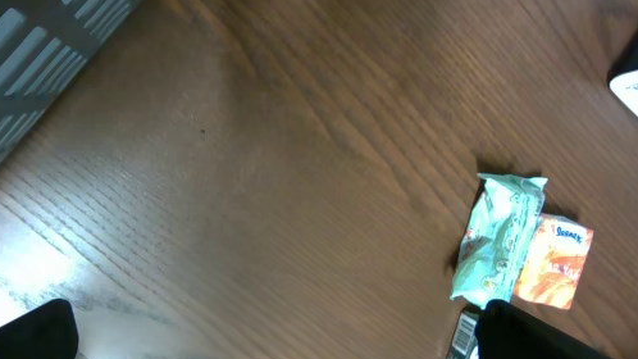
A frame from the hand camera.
Is the horizontal gap from the teal packet near column 505, row 216 to the left edge bigger than half the image width?
yes
Which side should I shove the orange packet near column 561, row 240 from, right or left, so it slides out of the frame across the closer side edge?
left
